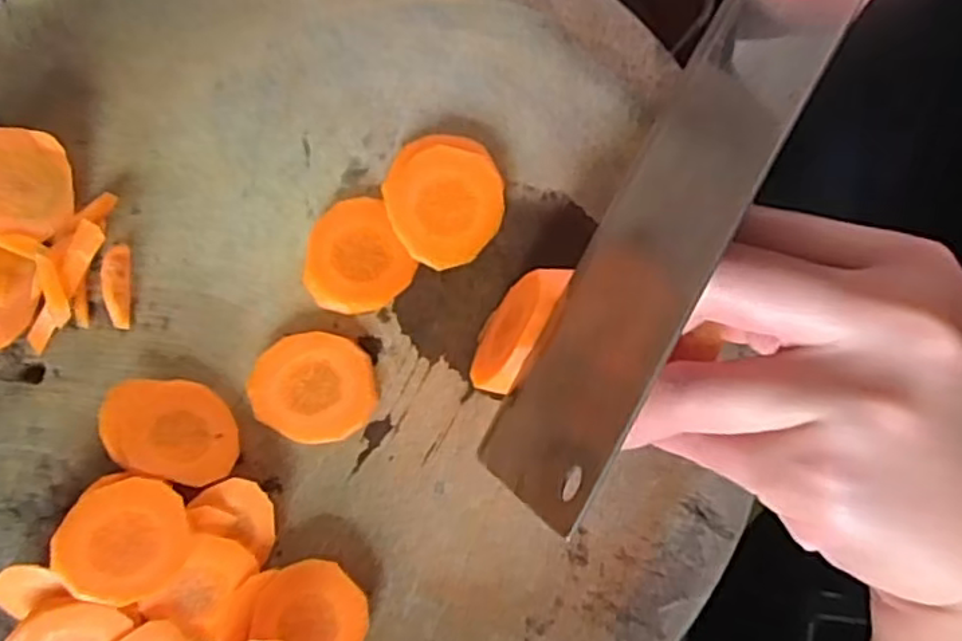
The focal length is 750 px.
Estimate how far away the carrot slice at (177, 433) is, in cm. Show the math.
Edge pixels: (98, 433), (239, 434)
Actual size ≈ 4.9 cm
Apparent size = sqrt((239 - 98)^2 + (434 - 433)^2) = 141 px
Distance from the camera = focal length * actual size / apparent size = 750 * 4.9 / 141 = 26.1 cm
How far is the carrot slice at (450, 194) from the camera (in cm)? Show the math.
Edge pixels: (442, 134), (442, 271)
Actual size ≈ 5.2 cm
Apparent size = 271 - 134 = 137 px
Distance from the camera = focal length * actual size / apparent size = 750 * 5.2 / 137 = 28.5 cm
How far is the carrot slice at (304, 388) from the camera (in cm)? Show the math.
Edge pixels: (246, 388), (376, 388)
Actual size ≈ 4.7 cm
Apparent size = 376 - 246 = 130 px
Distance from the camera = focal length * actual size / apparent size = 750 * 4.7 / 130 = 27.1 cm
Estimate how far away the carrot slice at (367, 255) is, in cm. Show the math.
Edge pixels: (360, 196), (360, 315)
Actual size ≈ 4.5 cm
Apparent size = 315 - 196 = 119 px
Distance from the camera = focal length * actual size / apparent size = 750 * 4.5 / 119 = 28.4 cm
